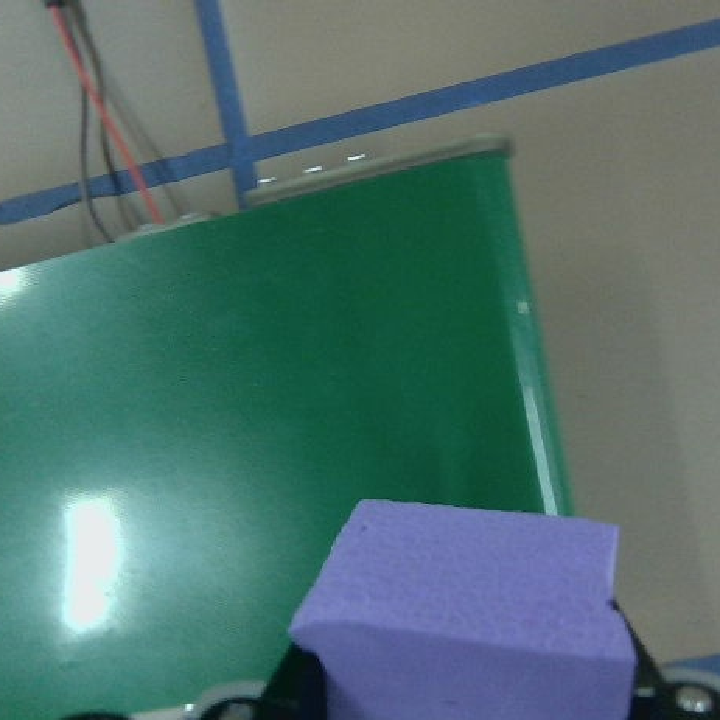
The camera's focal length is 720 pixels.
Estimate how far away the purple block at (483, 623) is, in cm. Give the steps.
Real size: about 5.9 cm
Endpoints: (293, 623), (622, 623)
Apparent size = 622 - 293 = 329 px
Distance from the camera = focal length * real size / apparent size = 720 * 5.9 / 329 = 12.9 cm
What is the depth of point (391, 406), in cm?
22.7
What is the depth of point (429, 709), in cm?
12.7
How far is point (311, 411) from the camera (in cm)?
23.0
